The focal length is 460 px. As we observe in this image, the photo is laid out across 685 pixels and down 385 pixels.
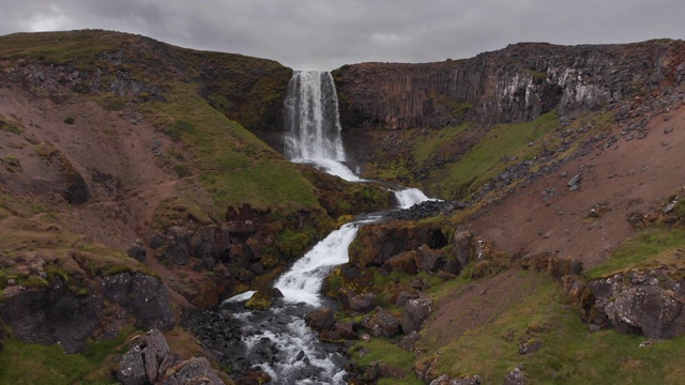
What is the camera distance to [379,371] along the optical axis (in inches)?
998

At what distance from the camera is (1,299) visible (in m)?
21.4

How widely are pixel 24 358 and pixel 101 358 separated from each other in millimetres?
3311

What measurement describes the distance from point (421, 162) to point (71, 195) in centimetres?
5303

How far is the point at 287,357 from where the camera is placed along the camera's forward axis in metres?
28.7

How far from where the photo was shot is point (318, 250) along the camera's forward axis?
4531cm

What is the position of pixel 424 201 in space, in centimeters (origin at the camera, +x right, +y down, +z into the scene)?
(1061, 118, 5938)

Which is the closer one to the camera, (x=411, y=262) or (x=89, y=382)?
(x=89, y=382)

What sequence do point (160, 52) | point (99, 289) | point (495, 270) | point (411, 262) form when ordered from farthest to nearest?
1. point (160, 52)
2. point (411, 262)
3. point (495, 270)
4. point (99, 289)

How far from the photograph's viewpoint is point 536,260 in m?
27.7

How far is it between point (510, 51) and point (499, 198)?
157ft

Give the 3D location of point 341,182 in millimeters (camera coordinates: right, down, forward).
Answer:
(-70, -1335, 60156)

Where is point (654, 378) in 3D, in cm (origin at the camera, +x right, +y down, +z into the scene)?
(1184, 705, 1739)

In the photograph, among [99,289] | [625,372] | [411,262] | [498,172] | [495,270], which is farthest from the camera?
[498,172]

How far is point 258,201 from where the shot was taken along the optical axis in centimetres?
4850

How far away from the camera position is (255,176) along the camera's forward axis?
52531mm

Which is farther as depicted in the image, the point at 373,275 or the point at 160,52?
the point at 160,52

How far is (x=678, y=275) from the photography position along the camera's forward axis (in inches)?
766

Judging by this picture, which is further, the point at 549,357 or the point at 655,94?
the point at 655,94

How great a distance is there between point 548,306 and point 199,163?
135ft

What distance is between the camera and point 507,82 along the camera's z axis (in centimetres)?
7450

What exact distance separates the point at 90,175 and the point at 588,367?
4435 cm

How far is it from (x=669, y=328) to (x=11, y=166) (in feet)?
144
